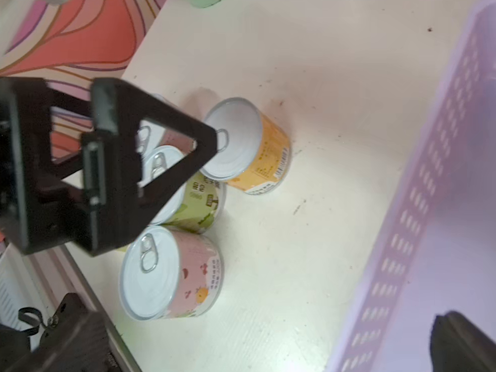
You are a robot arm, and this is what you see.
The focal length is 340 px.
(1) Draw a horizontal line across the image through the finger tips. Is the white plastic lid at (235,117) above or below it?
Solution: In the image, the white plastic lid at (235,117) is above the finger tips.
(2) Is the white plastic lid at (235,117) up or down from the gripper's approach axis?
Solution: In the tool frame, the vertical direction toward the white plastic lid at (235,117) is down.
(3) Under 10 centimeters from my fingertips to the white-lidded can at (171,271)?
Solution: No
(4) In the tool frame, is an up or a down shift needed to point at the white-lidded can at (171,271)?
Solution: In the gripper's frame, pointing straight at the white-lidded can at (171,271) requires the gripper to move down.
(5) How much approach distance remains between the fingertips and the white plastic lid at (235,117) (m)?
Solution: The forward offset of the white plastic lid at (235,117) from the gripper's fingertips along the gripper's pointing direction is 0.230 meters.
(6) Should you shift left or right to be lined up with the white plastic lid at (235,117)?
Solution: Compared with the jaws, the white plastic lid at (235,117) is off to the left.
